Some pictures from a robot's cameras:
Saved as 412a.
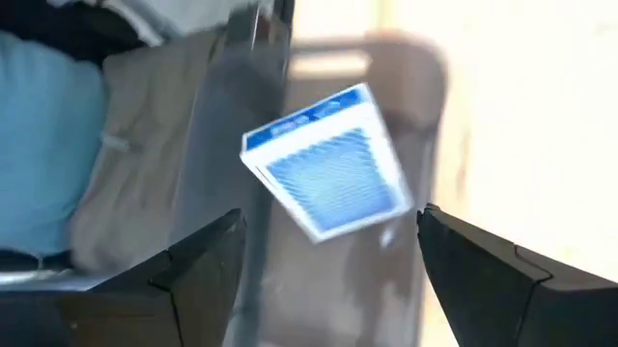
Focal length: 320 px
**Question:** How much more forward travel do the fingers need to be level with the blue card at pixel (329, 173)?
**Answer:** 0.063 metres

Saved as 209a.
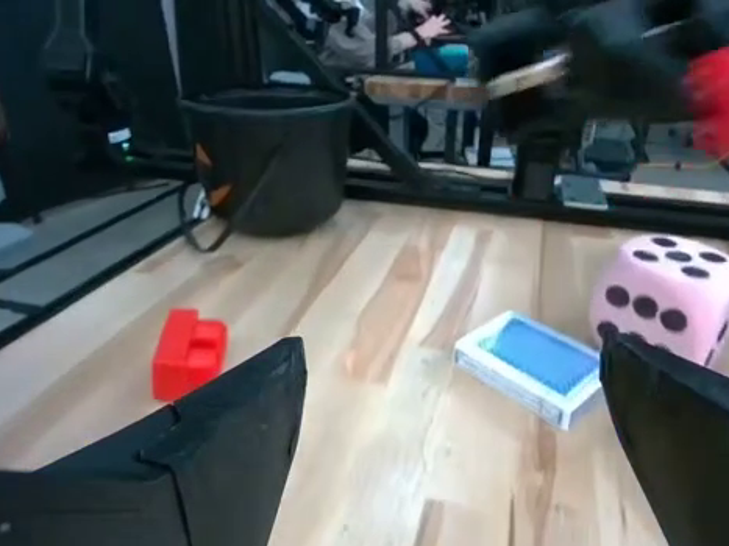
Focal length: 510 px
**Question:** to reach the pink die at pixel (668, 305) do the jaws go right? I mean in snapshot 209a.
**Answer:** Yes

